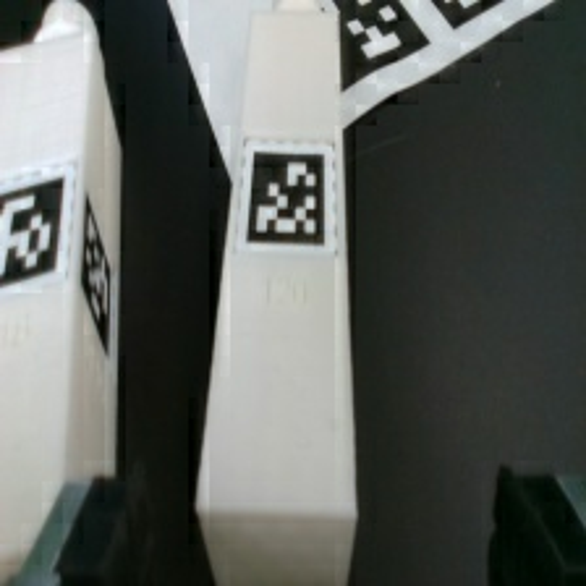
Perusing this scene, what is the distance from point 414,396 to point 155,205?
0.322ft

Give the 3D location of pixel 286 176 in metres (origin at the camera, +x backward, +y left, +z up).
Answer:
(-0.112, 0.003, 0.017)

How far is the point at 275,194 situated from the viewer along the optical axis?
110mm

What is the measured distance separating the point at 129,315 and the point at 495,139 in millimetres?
140

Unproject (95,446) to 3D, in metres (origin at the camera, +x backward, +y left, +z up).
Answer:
(-0.097, 0.047, -0.021)

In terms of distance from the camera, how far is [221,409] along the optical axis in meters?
0.09

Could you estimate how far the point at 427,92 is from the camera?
0.17 m

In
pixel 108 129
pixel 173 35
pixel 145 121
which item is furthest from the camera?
pixel 173 35

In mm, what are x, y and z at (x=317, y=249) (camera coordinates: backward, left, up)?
(-102, -5, 5)

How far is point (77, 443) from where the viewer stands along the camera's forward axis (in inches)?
3.42

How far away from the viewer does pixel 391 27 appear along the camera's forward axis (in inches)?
7.59

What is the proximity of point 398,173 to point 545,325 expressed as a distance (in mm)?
57

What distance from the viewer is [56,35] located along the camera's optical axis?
14.2cm

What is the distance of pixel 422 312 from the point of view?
0.436 ft

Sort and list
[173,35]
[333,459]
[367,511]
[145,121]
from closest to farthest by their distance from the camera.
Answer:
1. [333,459]
2. [367,511]
3. [145,121]
4. [173,35]

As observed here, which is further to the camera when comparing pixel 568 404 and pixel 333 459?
pixel 568 404

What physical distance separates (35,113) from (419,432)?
12.2 centimetres

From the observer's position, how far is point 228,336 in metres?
0.09

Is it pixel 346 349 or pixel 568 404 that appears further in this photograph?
pixel 568 404

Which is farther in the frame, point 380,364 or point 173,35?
point 173,35

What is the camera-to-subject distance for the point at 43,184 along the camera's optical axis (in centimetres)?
10.9

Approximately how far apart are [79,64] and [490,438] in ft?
0.45

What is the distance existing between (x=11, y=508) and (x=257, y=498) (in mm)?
45
